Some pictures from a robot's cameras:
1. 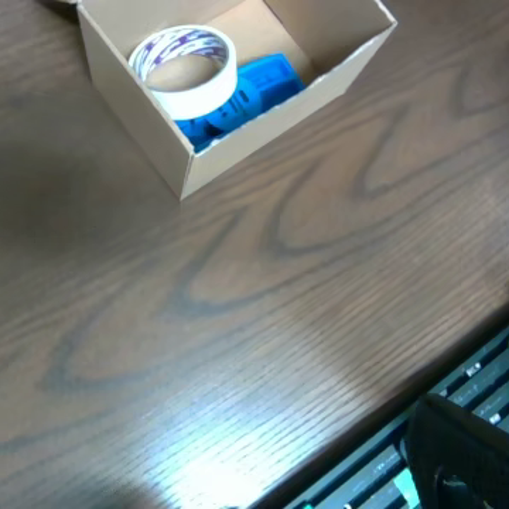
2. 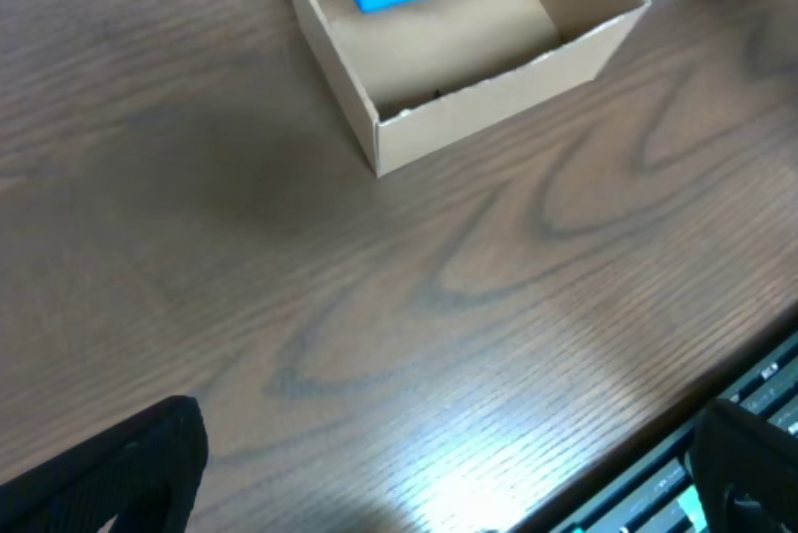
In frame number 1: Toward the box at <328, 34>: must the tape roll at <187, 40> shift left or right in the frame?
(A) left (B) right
B
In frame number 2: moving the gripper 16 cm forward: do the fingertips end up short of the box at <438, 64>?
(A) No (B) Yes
B
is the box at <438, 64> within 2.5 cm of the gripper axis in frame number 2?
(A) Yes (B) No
A
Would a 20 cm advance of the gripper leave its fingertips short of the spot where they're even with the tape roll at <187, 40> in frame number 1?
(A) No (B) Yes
B
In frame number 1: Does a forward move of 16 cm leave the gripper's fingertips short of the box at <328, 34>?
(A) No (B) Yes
B
